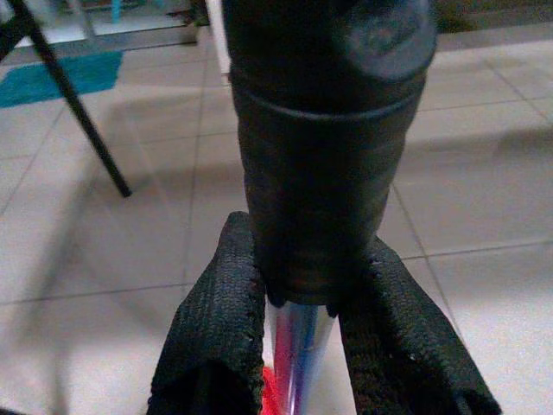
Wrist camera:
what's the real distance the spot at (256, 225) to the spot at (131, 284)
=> 33.0 in.
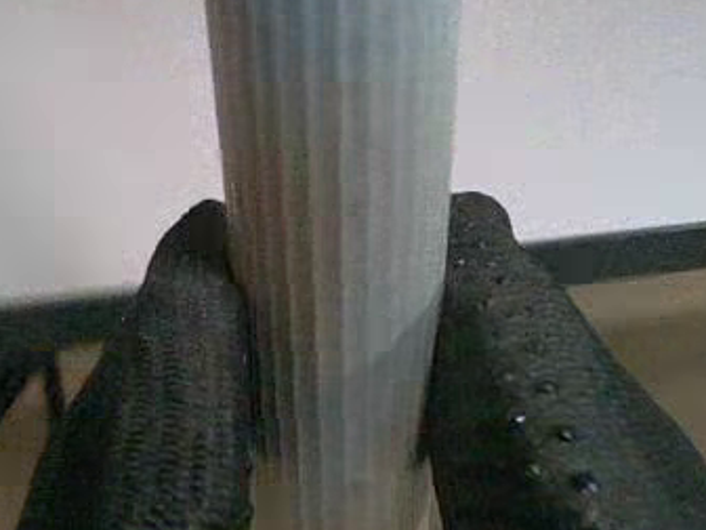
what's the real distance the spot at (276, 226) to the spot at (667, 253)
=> 8.5 in.
